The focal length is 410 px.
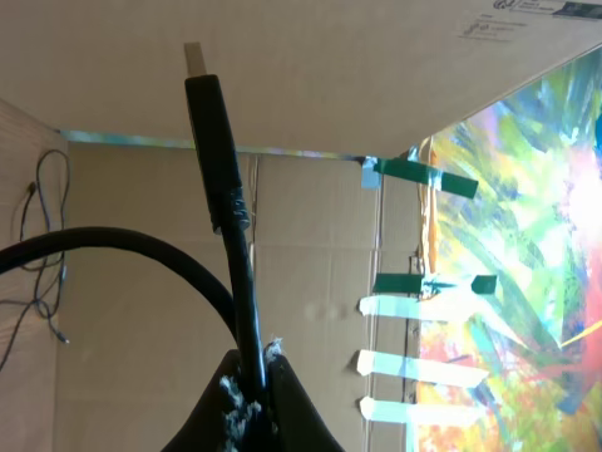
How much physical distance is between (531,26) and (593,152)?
92.3cm

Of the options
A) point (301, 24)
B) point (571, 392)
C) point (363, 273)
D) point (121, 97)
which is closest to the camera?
point (301, 24)

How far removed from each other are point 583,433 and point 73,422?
1280 millimetres

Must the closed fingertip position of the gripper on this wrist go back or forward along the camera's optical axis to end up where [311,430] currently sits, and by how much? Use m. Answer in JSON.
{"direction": "back", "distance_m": 0.035}

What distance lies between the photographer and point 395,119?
0.681 metres

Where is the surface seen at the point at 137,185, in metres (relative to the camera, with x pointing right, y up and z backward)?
(-0.384, 0.095, -0.923)

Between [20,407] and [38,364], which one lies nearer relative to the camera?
[20,407]

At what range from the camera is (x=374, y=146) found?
858mm

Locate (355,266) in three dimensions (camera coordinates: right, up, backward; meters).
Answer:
(0.130, -0.100, -1.017)

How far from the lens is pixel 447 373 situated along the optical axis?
41.58 inches

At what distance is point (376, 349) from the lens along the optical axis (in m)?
1.022

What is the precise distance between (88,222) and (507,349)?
1.082m

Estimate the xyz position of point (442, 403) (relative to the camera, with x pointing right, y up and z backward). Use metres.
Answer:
(0.350, -0.445, -1.052)

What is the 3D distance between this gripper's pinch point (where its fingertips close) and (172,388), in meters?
0.948

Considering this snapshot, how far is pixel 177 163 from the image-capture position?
94.1cm

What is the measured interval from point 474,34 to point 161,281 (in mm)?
781

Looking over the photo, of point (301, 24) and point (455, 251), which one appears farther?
point (455, 251)

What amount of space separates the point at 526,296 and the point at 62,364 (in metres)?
1.152

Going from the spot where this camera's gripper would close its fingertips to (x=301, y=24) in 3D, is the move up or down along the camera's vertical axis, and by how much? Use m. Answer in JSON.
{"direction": "up", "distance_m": 0.230}

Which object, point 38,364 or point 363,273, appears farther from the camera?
point 363,273

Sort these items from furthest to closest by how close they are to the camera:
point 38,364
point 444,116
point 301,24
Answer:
point 38,364, point 444,116, point 301,24

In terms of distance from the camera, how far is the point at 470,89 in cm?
54.9

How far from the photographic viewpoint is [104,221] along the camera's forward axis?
90.7 cm

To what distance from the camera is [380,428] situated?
102.1 centimetres

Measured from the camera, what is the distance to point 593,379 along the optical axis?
44.57 inches

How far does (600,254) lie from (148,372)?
1.189 metres

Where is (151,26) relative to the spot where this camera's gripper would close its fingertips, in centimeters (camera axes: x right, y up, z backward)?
(-14.3, 23.7, -30.7)
